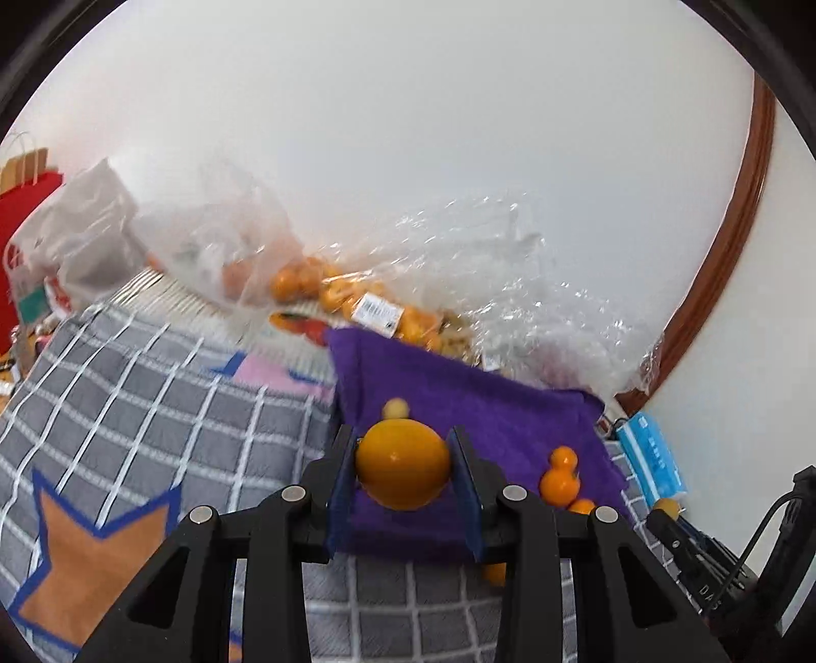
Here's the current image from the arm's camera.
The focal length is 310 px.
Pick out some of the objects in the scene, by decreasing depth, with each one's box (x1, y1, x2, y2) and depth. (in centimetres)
- clear plastic bag: [273, 194, 658, 397]; 40.0 cm
- purple cloth: [326, 328, 626, 562]; 34.5 cm
- blue plastic packet: [617, 412, 687, 507]; 32.0 cm
- clear plastic bag: [132, 159, 302, 308]; 25.3 cm

